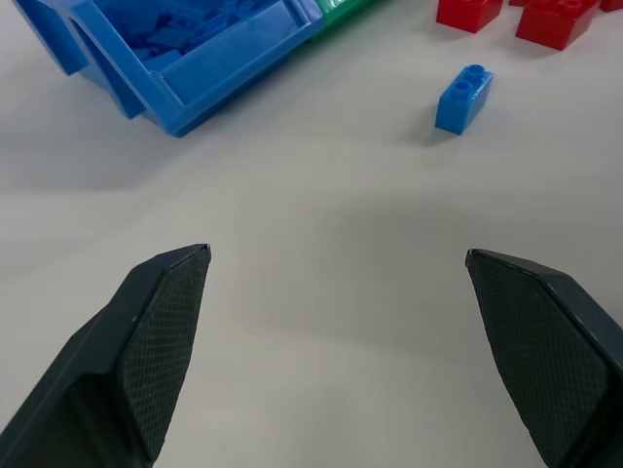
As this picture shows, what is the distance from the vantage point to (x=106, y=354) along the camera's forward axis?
0.058m

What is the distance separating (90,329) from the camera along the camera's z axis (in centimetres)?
6.2

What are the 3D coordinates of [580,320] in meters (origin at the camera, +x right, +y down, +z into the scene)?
(0.045, 0.014, 0.064)

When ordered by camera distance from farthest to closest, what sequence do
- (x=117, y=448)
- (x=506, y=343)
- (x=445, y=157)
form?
(x=445, y=157) > (x=506, y=343) > (x=117, y=448)

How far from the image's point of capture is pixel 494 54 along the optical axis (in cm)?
24.3

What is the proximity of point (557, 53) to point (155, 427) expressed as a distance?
28.8 cm

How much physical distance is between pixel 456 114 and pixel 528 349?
0.496ft

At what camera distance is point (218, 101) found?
0.792 ft

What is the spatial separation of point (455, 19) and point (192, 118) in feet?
0.628

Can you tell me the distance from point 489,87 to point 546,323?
0.574ft

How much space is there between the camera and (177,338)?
0.078 metres

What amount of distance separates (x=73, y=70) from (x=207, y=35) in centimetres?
10.9

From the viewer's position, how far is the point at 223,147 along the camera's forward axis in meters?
0.228

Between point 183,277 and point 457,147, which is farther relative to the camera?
point 457,147

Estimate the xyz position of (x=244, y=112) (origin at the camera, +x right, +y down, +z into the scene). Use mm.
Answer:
(-42, -78, 244)

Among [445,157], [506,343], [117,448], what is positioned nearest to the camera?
[117,448]

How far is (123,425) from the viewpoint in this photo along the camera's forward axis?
61mm

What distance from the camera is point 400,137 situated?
0.690 feet

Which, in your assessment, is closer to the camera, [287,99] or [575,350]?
[575,350]

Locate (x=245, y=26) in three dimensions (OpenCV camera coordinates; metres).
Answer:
(-0.037, -0.118, 0.216)

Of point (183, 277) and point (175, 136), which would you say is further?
point (175, 136)

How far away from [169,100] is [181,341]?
0.556 feet

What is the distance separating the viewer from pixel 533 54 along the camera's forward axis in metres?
0.238
